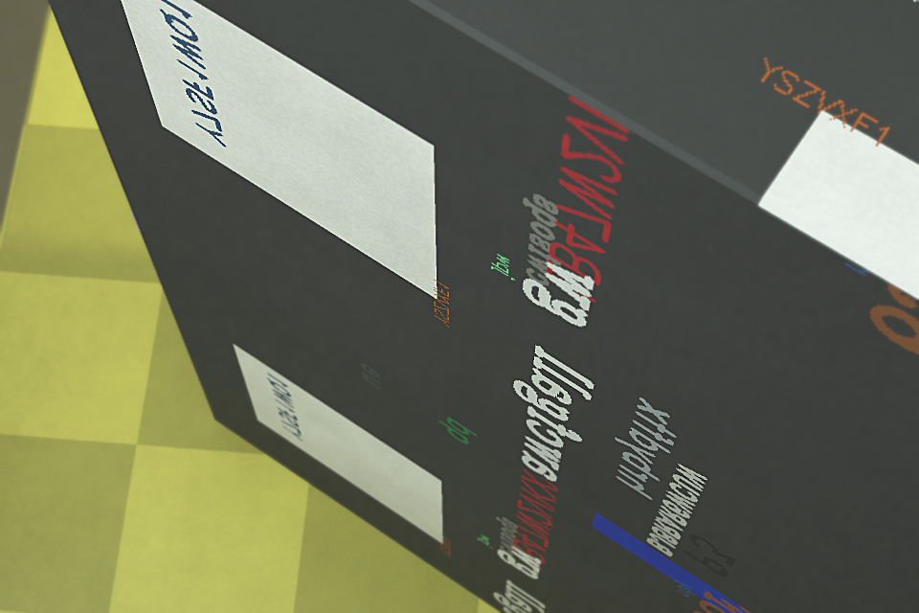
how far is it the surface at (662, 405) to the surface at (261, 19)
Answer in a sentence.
The estimated distance from the surface at (261, 19) to the surface at (662, 405) is 8.5 centimeters.

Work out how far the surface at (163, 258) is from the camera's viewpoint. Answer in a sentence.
The depth of the surface at (163, 258) is 36.5 centimeters.

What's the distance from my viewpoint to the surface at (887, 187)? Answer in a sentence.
The z-distance from the camera to the surface at (887, 187) is 19.1 centimeters.

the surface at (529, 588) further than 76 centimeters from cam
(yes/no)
no

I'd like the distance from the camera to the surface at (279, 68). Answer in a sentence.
From the viewpoint of this photo, the surface at (279, 68) is 24.2 centimeters away.

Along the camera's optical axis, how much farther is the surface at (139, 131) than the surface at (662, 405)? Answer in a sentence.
How much farther the surface at (139, 131) is than the surface at (662, 405) from the camera: 4.6 centimeters.

